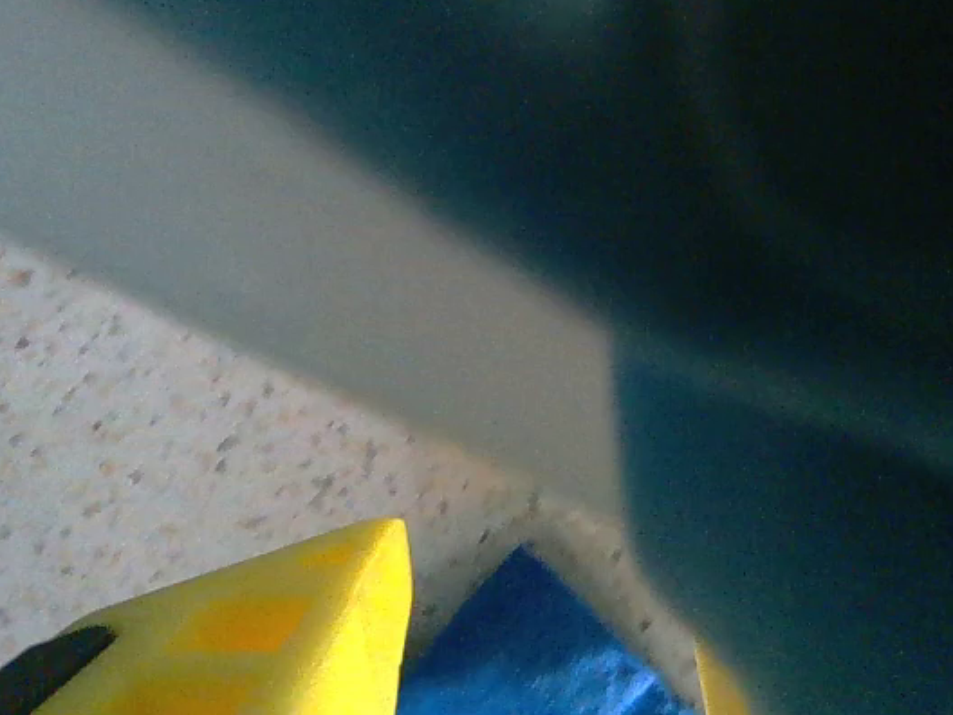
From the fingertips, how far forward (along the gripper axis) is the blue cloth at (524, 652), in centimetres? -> 1.7 cm
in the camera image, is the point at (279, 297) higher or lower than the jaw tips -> higher
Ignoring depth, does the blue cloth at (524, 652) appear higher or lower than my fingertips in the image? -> lower
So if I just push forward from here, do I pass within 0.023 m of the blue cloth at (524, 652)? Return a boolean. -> false
